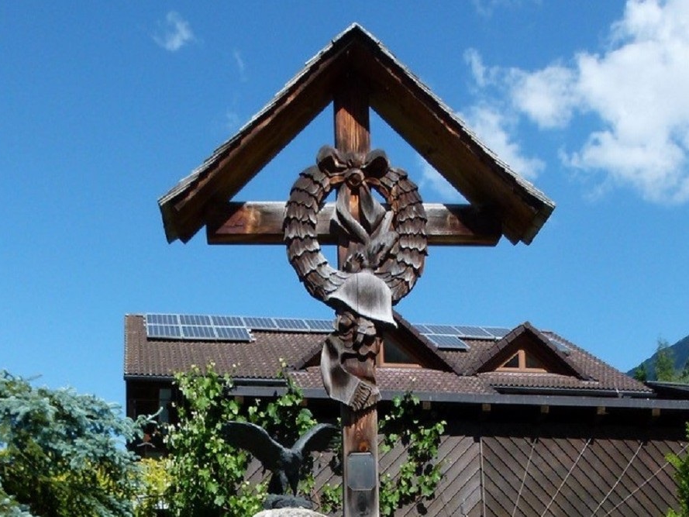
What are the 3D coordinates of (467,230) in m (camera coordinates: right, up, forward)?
(0.72, 0.16, 6.37)

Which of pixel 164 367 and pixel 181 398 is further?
pixel 164 367

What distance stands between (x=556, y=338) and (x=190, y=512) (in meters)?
15.2

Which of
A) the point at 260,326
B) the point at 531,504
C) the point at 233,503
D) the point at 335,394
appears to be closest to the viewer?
the point at 335,394

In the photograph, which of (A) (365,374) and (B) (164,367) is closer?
(A) (365,374)

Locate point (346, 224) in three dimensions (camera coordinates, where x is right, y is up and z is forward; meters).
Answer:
(0.01, 0.18, 5.89)

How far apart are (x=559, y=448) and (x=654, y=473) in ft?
4.52

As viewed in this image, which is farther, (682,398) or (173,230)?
(682,398)

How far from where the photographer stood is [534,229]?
6.29 m

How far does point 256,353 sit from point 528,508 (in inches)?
274

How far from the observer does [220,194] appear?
6.25 metres

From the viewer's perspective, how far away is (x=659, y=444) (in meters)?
14.8

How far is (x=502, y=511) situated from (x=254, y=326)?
8.98 m

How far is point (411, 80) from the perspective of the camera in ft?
20.3

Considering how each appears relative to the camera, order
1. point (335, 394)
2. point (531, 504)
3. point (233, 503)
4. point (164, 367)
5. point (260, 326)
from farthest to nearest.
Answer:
point (260, 326), point (164, 367), point (531, 504), point (233, 503), point (335, 394)

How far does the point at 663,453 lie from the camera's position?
14741 mm

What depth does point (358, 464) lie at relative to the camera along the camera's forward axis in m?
5.53

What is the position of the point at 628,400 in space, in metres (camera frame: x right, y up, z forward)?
(3.71, -1.86, 14.25)

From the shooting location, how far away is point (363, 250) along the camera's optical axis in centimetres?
587

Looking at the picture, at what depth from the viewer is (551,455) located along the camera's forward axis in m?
14.4

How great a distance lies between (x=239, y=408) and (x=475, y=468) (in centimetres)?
367

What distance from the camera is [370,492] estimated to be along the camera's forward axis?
5.50 m

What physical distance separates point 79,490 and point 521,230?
4.35 metres
